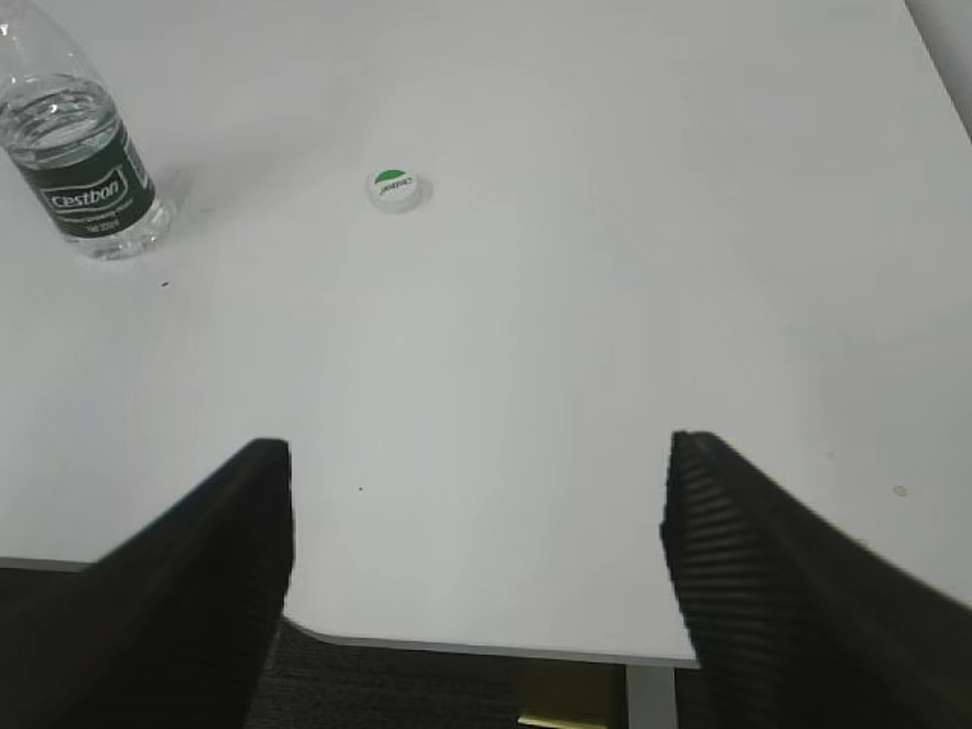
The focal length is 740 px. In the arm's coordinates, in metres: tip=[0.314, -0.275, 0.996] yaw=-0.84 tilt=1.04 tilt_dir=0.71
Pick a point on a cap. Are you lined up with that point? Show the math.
Cap: at (397, 189)
Spot straight below the gripper: (453, 721)
Offset right in the picture ≈ -0.040 m
Offset up in the picture ≈ 0.306 m
Picture right, in the arm's axes = (cos(yaw), sin(yaw)) = (cos(-0.84), sin(-0.84)) = (0.667, -0.745)
Picture up, in the arm's axes = (-sin(yaw), cos(yaw)) = (0.745, 0.667)
Move = offset right * picture right + offset up * picture up = -0.040 * (0.667, -0.745) + 0.306 * (0.745, 0.667) = (0.201, 0.234) m
Target = tip + move = (0.314, -0.275) + (0.201, 0.234) = (0.515, -0.041) m
Length of the move = sqrt(0.201^2 + 0.234^2) = 0.308 m
Lined up (within 0.02 m)? 0.308 >= 0.02, so no
